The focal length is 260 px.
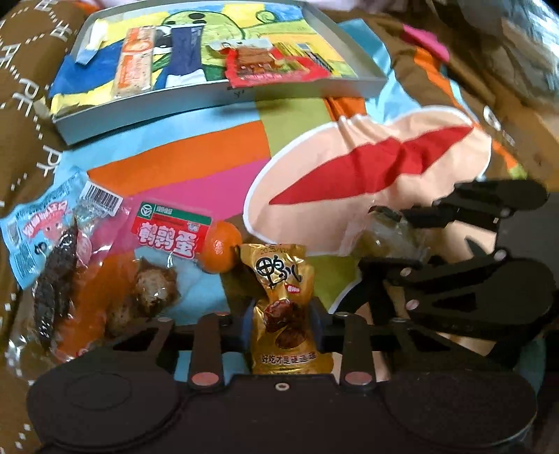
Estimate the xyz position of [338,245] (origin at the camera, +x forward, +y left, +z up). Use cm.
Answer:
(21.4, -4.7, -0.4)

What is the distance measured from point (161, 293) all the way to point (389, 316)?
0.528 feet

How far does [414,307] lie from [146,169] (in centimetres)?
21.0

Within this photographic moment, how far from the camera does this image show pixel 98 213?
148 mm

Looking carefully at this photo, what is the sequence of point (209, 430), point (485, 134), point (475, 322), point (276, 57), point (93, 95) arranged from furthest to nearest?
1. point (485, 134)
2. point (276, 57)
3. point (93, 95)
4. point (475, 322)
5. point (209, 430)

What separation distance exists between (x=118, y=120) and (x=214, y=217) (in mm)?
123

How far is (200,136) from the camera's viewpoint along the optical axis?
0.665 ft

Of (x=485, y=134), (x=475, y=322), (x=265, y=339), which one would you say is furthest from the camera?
(x=485, y=134)

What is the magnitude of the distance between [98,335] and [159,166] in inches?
5.24

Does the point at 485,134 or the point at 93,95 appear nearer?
the point at 93,95

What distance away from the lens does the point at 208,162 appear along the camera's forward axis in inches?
7.85

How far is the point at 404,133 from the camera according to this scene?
27.8cm

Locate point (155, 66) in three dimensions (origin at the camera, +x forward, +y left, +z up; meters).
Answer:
(0.211, 0.137, 0.188)

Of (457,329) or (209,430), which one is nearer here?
(209,430)

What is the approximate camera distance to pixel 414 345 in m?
0.071

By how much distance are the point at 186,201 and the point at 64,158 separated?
137mm

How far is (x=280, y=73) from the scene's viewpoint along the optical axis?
0.185m

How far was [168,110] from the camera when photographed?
192 mm

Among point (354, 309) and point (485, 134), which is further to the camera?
point (485, 134)

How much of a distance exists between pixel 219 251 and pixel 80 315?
106 millimetres

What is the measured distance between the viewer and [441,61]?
29.7 cm

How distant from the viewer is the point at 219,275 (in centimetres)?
17.9

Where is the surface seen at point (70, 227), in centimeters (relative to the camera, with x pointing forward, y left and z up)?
(13.3, 14.2, 0.9)
